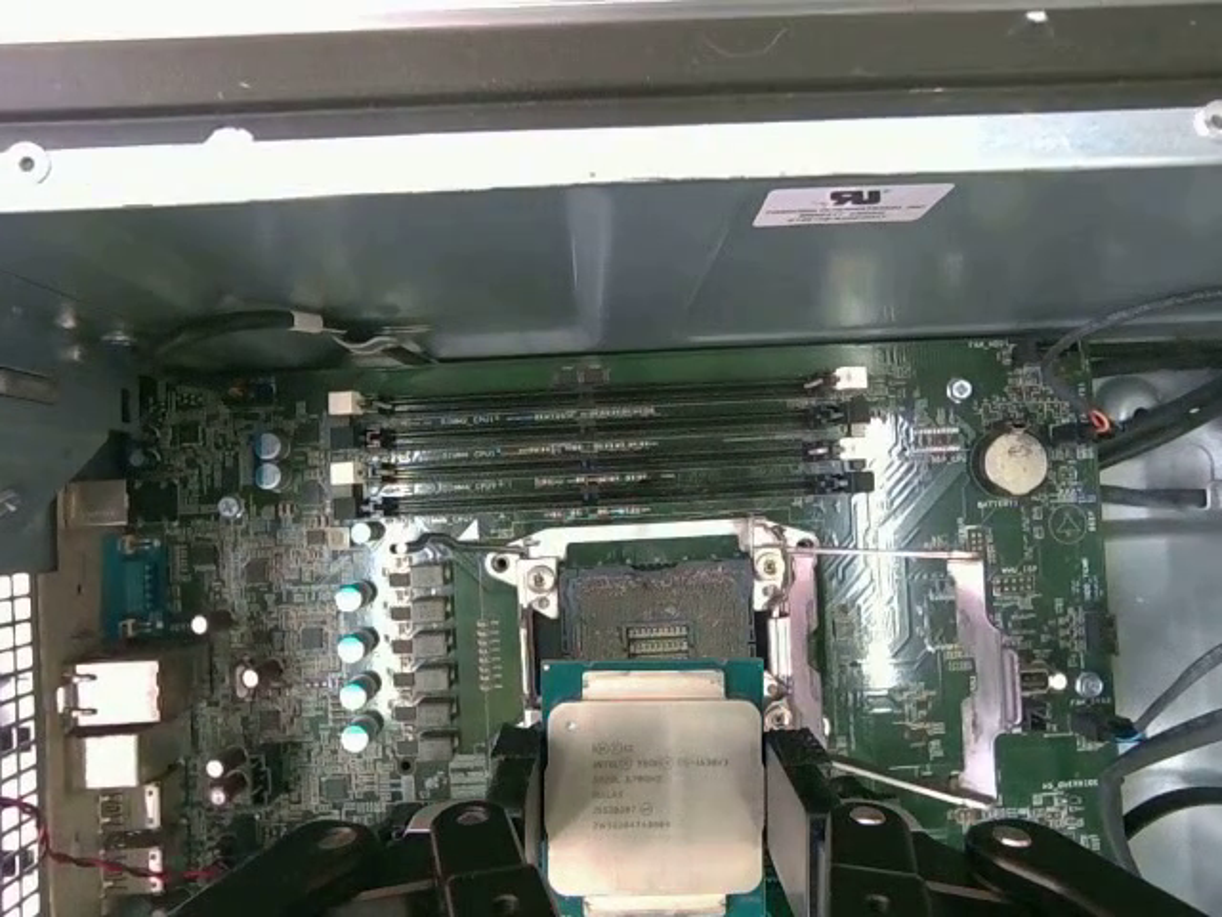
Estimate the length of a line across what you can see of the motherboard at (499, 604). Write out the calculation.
Actual span ≈ 30.7 cm
Opposite edges: (101, 613), (1102, 592)
Apparent span = √((1102 - 101)² + (613 - 592)²) = 1001 px
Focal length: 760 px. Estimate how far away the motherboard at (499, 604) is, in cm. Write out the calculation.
Distance from the camera = focal length × actual span / apparent span = 760 × 30.7 / 1001 = 23.3 cm
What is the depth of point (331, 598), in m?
0.233
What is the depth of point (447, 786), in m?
0.231
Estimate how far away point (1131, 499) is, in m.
0.252
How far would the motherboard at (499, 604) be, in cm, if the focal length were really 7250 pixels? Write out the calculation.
Distance from the camera = focal length × actual span / apparent span = 7250 × 30.7 / 1001 = 222.4 cm
